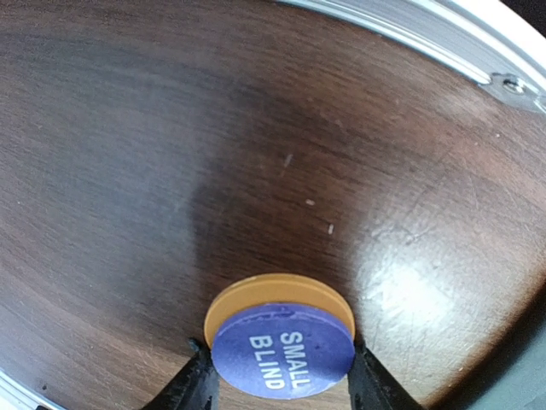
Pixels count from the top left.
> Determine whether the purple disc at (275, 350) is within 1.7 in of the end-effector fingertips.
Yes.
